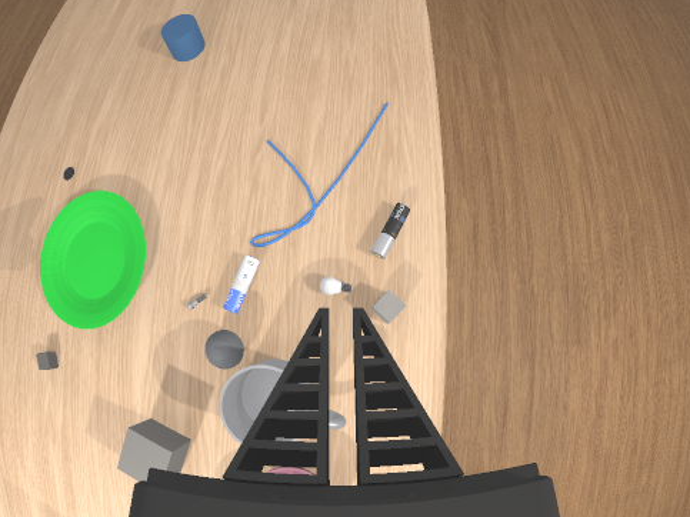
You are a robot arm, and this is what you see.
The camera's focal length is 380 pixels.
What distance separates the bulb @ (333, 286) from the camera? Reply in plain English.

That's 401 millimetres.

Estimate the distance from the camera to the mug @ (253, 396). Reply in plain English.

Looks like 390 millimetres.

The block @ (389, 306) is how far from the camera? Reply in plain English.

The camera is 392 millimetres from the block @ (389, 306).

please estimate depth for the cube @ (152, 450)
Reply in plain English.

Roughly 325 millimetres.

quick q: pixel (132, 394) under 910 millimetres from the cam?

Yes.

